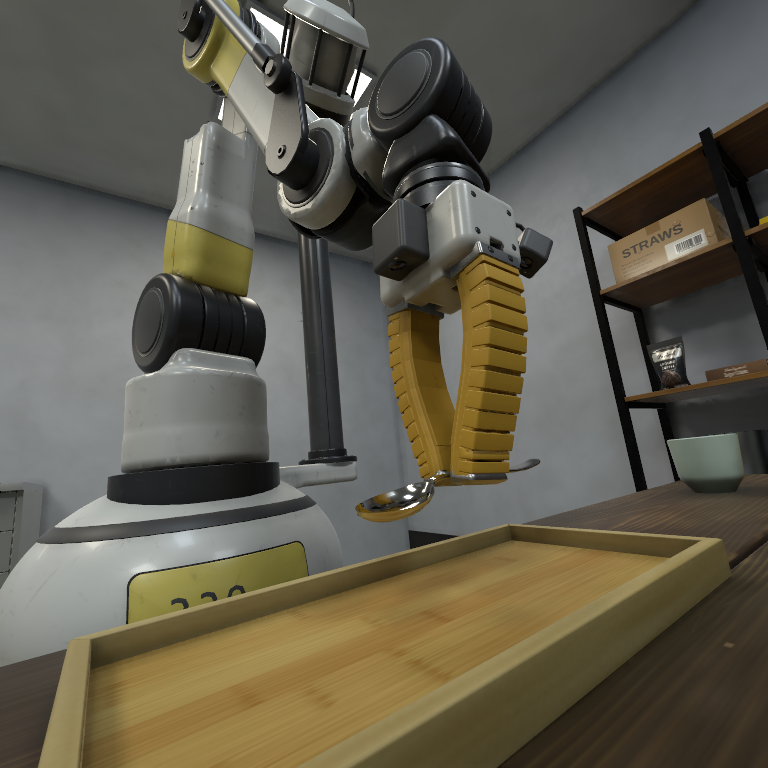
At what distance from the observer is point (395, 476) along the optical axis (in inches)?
127.49

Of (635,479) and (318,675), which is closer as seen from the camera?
(318,675)

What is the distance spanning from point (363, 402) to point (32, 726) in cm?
308.3

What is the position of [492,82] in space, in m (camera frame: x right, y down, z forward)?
(0.559, -1.553, 1.996)

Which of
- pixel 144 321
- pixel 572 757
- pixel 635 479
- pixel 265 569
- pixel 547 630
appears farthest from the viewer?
pixel 635 479

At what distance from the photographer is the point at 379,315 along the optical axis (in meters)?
3.540

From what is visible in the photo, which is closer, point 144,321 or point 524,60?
point 144,321

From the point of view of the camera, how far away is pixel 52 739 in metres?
0.098

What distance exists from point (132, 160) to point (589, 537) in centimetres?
290.3

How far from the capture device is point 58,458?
6.700ft

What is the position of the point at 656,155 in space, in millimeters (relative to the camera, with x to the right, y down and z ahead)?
(1286, -1078, 1828)

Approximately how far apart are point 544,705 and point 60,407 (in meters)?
2.674

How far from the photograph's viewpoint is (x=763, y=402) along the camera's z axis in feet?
4.905

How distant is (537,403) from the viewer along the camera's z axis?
228.4 centimetres

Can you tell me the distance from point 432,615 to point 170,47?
7.809ft

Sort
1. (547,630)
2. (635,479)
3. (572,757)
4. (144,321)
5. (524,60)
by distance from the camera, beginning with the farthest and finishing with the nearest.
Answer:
(524,60)
(635,479)
(144,321)
(547,630)
(572,757)

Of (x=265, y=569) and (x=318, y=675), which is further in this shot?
(x=265, y=569)

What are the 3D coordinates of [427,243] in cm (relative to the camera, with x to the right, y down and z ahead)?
(2.6, -8.3, 22.9)

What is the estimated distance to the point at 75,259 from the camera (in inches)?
90.10

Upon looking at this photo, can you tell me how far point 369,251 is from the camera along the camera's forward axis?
343.8 centimetres

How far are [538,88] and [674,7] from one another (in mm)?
590

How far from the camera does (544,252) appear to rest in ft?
0.923

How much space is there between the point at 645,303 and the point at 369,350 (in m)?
2.091
